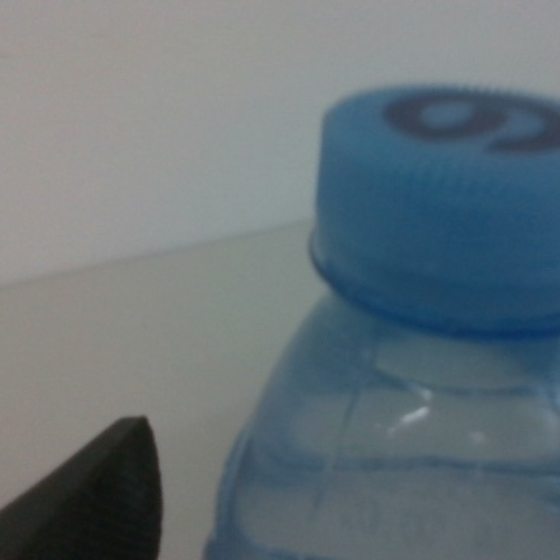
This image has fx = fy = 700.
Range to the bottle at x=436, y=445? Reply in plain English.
Relative to the camera, the bottle at x=436, y=445 sits at a depth of 10.9 inches.
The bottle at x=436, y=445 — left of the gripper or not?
No
